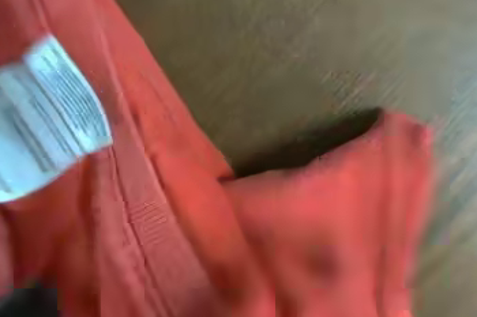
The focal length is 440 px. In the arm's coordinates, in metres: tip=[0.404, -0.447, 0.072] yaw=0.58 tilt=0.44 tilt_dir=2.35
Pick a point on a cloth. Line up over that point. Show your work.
Cloth: pixel (225, 278)
Going straight down, the gripper lands at: (291, 229)
Gap right in the image ≈ -0.022 m
Gap up in the image ≈ -0.015 m
Image right, in the arm's axes = (cos(yaw), sin(yaw)) = (cos(0.58), sin(0.58)) = (0.836, 0.548)
Image up, in the arm's axes = (-sin(yaw), cos(yaw)) = (-0.548, 0.836)
Move = gap right × image right + gap up × image up = -0.022 × (0.836, 0.548) + (-0.015) × (-0.548, 0.836) = (-0.010, -0.025) m
New position = tip + move = (0.404, -0.447) + (-0.010, -0.025) = (0.394, -0.472) m
Length of the move = √((-0.010)² + (-0.025)²) = 0.027 m
Lined up before moving (within 0.02 m)? 0.027 ≥ 0.02, so no
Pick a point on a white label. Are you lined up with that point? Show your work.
White label: pixel (19, 121)
Going straight down, the gripper lands at: (291, 229)
Gap right in the image ≈ -0.079 m
Gap up in the image ≈ 0.038 m
Image right, in the arm's axes = (cos(yaw), sin(yaw)) = (cos(0.58), sin(0.58)) = (0.836, 0.548)
Image up, in the arm's axes = (-sin(yaw), cos(yaw)) = (-0.548, 0.836)
Move = gap right × image right + gap up × image up = -0.079 × (0.836, 0.548) + 0.038 × (-0.548, 0.836) = (-0.087, -0.012) m
New position = tip + move = (0.404, -0.447) + (-0.087, -0.012) = (0.317, -0.459) m
Length of the move = √((-0.087)² + (-0.012)²) = 0.088 m
Lined up (within 0.02 m)? 0.088 ≥ 0.02, so no
